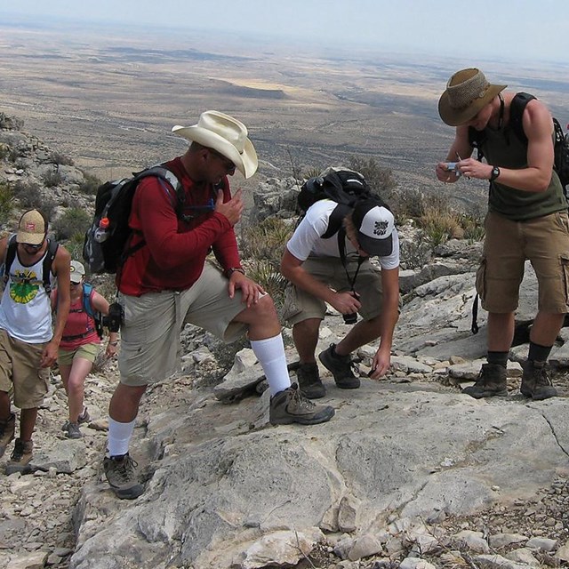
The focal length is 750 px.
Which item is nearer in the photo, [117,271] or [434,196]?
[117,271]

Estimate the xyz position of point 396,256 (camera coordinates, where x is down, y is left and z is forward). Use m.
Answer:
(-0.15, -0.59, 4.02)

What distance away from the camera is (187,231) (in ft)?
11.7

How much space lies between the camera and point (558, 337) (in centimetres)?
510

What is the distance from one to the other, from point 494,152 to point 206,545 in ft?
8.19

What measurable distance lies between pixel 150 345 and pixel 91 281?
7.78m

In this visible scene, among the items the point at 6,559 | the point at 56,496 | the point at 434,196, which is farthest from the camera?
the point at 434,196

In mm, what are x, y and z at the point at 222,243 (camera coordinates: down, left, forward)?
(-215, 321, 3914)

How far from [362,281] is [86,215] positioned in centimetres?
1269

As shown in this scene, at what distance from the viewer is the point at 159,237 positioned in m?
3.33

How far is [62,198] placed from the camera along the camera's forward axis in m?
18.1

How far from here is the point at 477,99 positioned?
12.6 ft

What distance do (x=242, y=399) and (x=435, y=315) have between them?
2263 millimetres

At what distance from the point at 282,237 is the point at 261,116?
62357mm

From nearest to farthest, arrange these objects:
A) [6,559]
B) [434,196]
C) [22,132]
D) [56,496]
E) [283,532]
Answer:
[283,532] → [6,559] → [56,496] → [434,196] → [22,132]

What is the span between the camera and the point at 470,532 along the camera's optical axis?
2.96 metres

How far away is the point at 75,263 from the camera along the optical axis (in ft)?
18.4

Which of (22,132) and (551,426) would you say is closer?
(551,426)

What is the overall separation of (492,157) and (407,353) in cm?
204

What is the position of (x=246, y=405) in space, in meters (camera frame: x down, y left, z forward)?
(0.80, 0.25, 4.97)

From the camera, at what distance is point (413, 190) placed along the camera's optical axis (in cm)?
1313

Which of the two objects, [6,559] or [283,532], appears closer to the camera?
[283,532]

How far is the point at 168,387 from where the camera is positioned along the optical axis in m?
6.55
